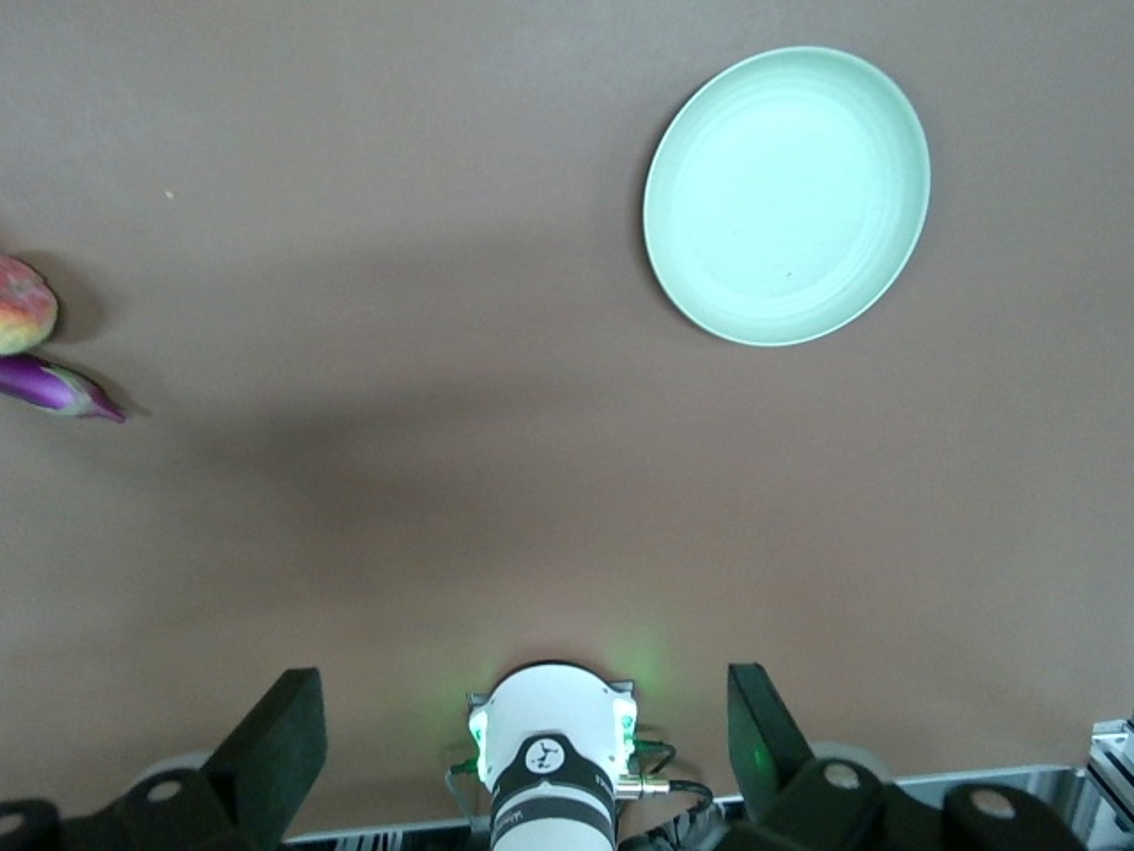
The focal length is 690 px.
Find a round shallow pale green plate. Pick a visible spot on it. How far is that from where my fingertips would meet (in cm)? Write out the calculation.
Where the fingertips would meet: pixel (526, 678), depth ~ 16.4 cm
Round shallow pale green plate: pixel (789, 181), depth ~ 53.8 cm
Forward = object depth - fingertip depth = 53.8 - 16.4 = 37.4 cm
Right of the fingertips ~ 18.3 cm
Down from the fingertips ~ -25.4 cm
Total distance = sqrt(forward**2 + right**2 + down**2) = sqrt(37.4**2 + 18.3**2 + (-25.4)**2) = 48.8 cm
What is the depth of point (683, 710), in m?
0.774
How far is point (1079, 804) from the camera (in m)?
0.840
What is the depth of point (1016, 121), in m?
0.525
